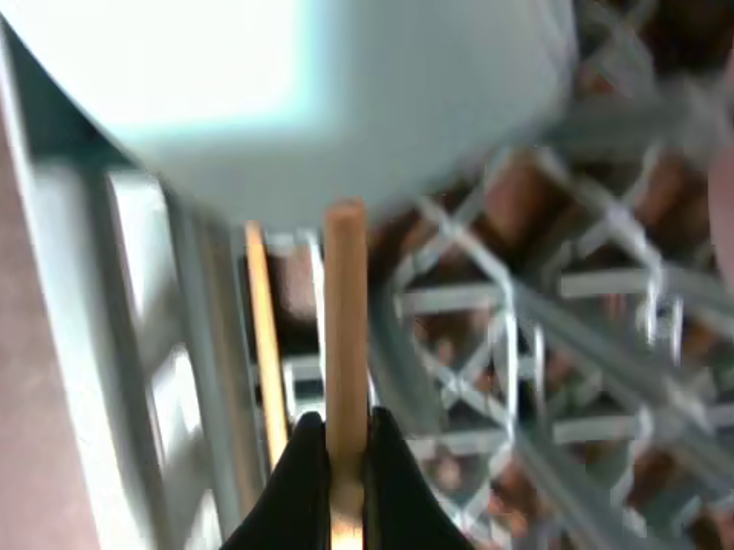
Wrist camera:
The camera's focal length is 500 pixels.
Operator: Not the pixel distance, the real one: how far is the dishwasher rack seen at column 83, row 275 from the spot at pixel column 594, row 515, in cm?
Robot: 17.1 cm
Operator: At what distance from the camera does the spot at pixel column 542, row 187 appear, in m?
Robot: 0.174 m
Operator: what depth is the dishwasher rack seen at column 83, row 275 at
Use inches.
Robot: 6.4 in
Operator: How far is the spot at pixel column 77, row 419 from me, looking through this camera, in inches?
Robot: 7.0 in
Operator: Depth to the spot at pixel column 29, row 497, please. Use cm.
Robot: 18.4 cm
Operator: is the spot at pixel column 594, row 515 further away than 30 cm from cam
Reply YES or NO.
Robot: NO
